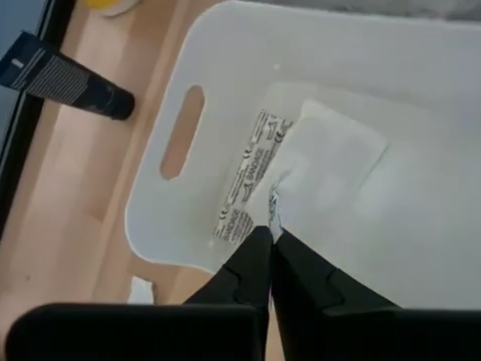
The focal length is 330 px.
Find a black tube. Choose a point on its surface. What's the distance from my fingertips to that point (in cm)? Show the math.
Where the fingertips would meet: pixel (267, 240), depth ≈ 11.0 cm
Black tube: pixel (35, 70), depth ≈ 22.3 cm
Ahead = object depth - fingertip depth = 22.3 - 11.0 = 11.3 cm
Right of the fingertips ≈ -15.0 cm
Down from the fingertips ≈ -9.7 cm
Distance = sqrt(ahead^2 + right^2 + down^2) = sqrt(11.3^2 + (-15.0)^2 + (-9.7)^2) = 21.1 cm
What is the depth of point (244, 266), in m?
0.075
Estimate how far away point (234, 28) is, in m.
0.170
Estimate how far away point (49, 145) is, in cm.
34.4
